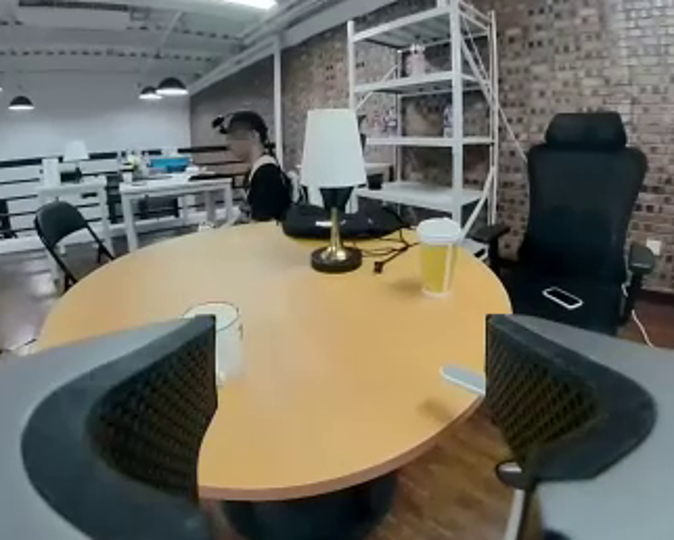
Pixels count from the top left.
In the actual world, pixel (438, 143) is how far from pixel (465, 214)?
2.5 feet

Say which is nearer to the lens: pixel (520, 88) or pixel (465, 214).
Pixel (520, 88)

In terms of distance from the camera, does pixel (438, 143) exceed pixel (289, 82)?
No

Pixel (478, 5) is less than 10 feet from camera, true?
Yes

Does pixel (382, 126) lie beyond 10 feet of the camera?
No

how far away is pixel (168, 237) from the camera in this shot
10.8 feet

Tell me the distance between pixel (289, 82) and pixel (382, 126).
7.4 feet

